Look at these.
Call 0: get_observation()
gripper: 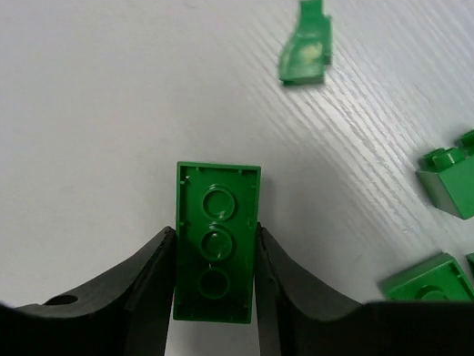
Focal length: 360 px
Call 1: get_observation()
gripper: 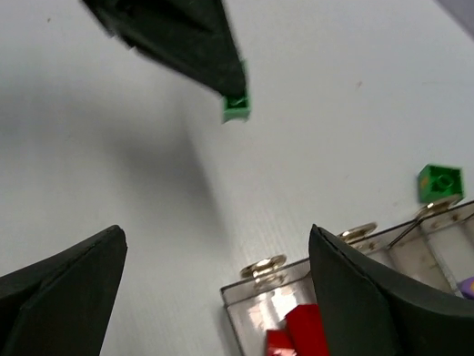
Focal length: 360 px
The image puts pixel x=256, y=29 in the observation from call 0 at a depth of 17 cm.
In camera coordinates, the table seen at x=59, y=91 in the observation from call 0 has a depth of 19 cm.
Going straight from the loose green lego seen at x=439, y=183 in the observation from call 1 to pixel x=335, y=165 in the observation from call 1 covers 10 cm.
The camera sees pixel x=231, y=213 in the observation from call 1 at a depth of 34 cm.
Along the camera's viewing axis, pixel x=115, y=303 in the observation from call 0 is 7 cm out.
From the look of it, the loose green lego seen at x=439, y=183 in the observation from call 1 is 33 cm from the camera.
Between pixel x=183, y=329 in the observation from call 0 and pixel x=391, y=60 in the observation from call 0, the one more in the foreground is pixel x=391, y=60 in the observation from call 0.
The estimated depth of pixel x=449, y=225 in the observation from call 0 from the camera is 15 cm.
